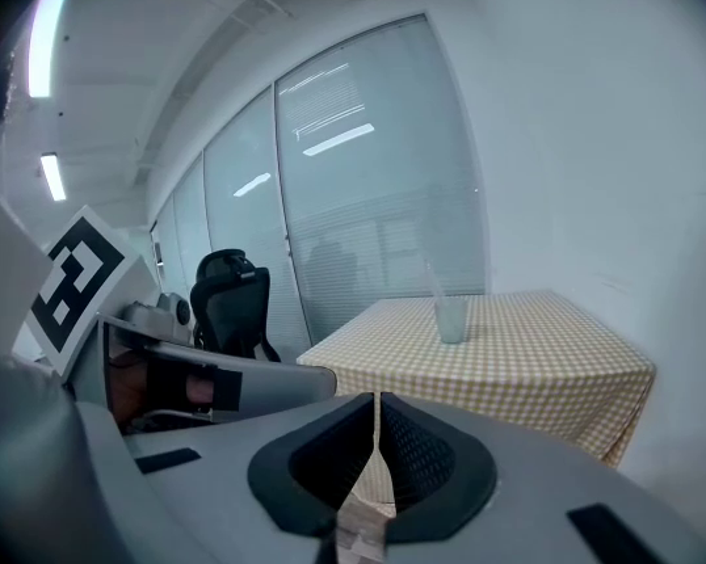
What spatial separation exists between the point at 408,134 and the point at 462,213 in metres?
0.453

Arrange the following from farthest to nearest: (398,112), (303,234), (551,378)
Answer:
(303,234), (398,112), (551,378)

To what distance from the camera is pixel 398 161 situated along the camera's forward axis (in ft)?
2.789

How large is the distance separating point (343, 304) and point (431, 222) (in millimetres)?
651

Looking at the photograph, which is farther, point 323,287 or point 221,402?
point 323,287

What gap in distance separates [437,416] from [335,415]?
1.71 inches

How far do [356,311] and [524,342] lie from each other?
33.77 inches

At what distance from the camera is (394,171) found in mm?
868

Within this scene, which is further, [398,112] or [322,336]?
[322,336]

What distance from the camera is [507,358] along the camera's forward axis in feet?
0.996

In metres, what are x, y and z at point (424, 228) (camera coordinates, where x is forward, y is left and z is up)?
(0.856, -0.321, 0.246)

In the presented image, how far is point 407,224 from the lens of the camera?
890 mm

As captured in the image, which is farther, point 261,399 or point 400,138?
point 400,138

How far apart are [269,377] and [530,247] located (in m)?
0.955

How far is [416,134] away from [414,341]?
0.906 meters

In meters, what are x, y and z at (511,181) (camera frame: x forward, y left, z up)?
(0.622, -0.630, 0.427)

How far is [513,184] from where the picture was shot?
0.618 metres

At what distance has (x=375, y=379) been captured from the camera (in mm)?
382

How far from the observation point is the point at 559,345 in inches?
10.95

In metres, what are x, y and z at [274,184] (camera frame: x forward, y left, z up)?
(1.224, 0.519, 0.641)

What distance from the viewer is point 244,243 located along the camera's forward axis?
147.4 cm

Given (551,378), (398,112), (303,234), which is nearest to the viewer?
(551,378)

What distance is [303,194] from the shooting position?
1.135m
